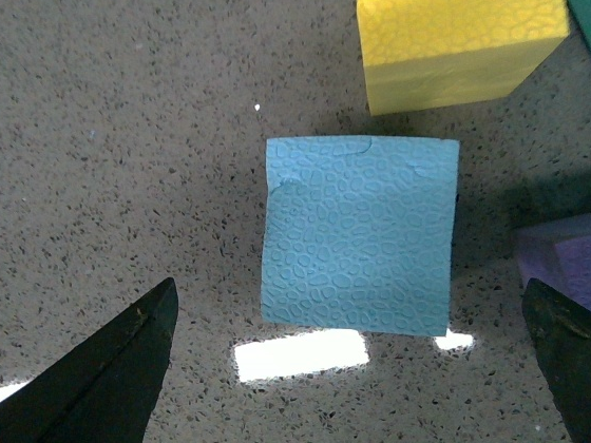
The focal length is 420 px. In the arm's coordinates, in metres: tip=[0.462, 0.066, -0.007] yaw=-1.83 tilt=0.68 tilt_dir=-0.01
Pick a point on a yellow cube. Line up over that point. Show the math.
Yellow cube: pixel (460, 15)
Going straight down, the gripper lands at: (349, 282)
Offset right in the picture ≈ 0.032 m
Offset up in the picture ≈ 0.074 m
Picture right, in the arm's axes = (cos(yaw), sin(yaw)) = (cos(-1.83), sin(-1.83)) = (-0.256, -0.967)
Picture up, in the arm's axes = (-sin(yaw), cos(yaw)) = (0.967, -0.256)
Move = offset right * picture right + offset up * picture up = 0.032 * (-0.256, -0.967) + 0.074 * (0.967, -0.256) = (0.063, -0.050) m
Target = tip + move = (0.462, 0.066) + (0.063, -0.050) = (0.525, 0.016) m
Length of the move = sqrt(0.063^2 + (-0.050)^2) = 0.080 m
Lined up before the move (within 0.02 m)? 0.080 >= 0.02, so no
